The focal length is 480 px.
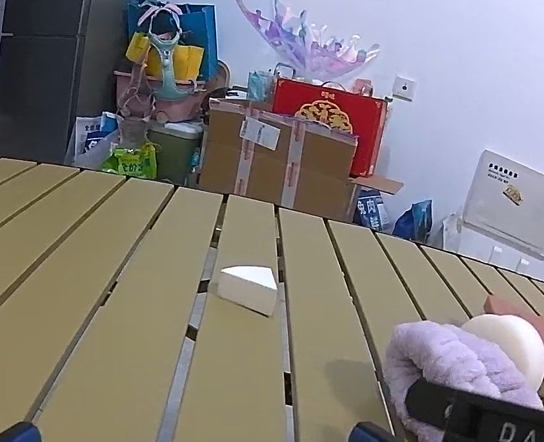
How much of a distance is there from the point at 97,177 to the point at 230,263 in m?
0.244

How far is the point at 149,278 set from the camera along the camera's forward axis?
0.337 meters

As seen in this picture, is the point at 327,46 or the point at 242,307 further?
the point at 327,46

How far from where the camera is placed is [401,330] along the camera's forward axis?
0.259m

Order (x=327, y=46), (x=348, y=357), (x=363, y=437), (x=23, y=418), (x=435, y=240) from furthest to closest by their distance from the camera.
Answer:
(x=327, y=46), (x=435, y=240), (x=348, y=357), (x=23, y=418), (x=363, y=437)

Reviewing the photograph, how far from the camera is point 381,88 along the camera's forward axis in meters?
2.004

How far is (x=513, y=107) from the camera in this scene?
1.825m

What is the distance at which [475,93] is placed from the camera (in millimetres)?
1871

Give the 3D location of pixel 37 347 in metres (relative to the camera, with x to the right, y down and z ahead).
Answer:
(-0.124, 0.065, 0.228)

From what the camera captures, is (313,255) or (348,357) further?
(313,255)

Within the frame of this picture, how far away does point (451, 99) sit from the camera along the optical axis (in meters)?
1.914

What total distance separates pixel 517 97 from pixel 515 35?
0.880 ft

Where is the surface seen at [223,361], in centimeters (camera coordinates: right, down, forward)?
(-2.6, 7.8, 26.1)

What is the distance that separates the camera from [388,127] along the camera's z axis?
2.022 m

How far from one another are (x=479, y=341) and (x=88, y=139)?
76.20 inches

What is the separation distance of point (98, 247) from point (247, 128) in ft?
4.157

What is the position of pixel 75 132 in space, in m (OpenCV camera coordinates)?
(-0.818, -0.402, 1.920)

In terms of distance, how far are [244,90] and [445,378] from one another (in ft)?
6.573

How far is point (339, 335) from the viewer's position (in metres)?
0.320

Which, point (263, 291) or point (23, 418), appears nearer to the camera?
point (23, 418)

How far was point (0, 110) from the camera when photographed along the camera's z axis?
2.071 meters

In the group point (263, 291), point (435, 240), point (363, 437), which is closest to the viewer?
point (363, 437)

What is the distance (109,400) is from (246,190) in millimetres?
1458
